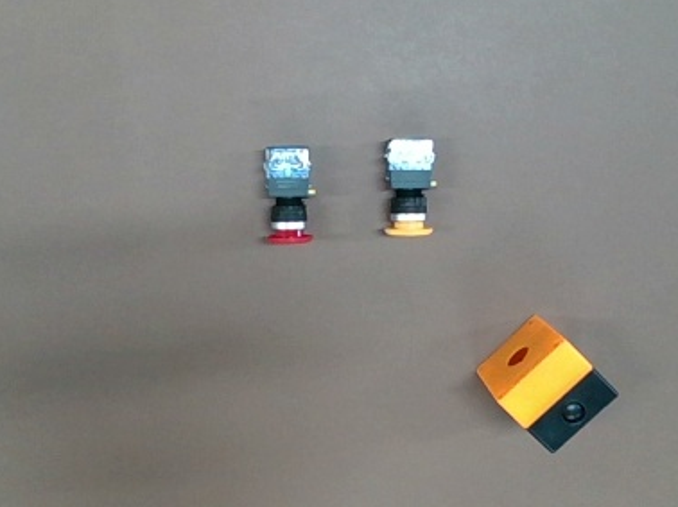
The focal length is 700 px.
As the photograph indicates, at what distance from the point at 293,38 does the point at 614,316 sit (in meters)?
0.357

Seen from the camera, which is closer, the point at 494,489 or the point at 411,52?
the point at 411,52

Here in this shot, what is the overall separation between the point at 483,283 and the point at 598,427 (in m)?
0.173

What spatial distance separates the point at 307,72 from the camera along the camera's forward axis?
555 millimetres

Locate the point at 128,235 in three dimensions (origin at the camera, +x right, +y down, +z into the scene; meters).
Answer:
(-0.176, -0.015, 0.573)

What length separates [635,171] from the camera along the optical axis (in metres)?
0.583

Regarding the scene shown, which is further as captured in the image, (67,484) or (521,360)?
(67,484)

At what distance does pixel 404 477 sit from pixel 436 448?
0.131 ft

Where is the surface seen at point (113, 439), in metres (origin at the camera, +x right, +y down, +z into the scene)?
(-0.201, 0.167, 0.606)

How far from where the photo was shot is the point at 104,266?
577 millimetres

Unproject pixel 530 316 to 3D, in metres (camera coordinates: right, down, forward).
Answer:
(0.164, 0.054, 0.603)

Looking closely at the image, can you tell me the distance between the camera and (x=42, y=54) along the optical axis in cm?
54.3

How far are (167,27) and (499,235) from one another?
31.7 centimetres

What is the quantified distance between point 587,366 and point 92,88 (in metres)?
0.444

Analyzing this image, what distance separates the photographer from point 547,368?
53.5 cm

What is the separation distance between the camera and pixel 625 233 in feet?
1.943

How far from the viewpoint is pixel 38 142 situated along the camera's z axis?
21.88 inches

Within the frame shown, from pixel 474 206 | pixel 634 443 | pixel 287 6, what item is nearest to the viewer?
pixel 287 6

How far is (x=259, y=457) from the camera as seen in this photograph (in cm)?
61.7

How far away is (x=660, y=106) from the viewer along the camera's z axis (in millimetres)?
573

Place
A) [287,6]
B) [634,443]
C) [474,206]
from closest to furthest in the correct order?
[287,6] < [474,206] < [634,443]

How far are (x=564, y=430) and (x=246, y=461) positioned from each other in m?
0.273
